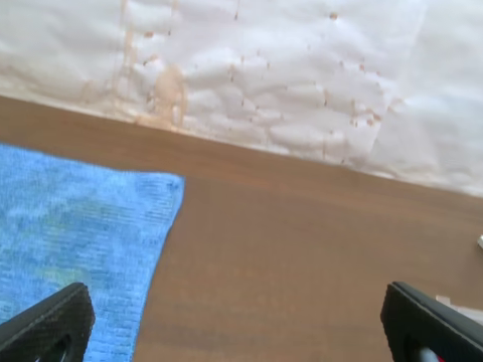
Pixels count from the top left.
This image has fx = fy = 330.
(1) distance left right from fingers to the cloth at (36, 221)? Roughly is fine. Tell me briefly.
Solution: 21 cm left or so.
(2) What's the forward offset of the cloth from the fingertips along the tool axis? Roughly is fine. Tell me briefly.
Solution: Approximately 20 cm.
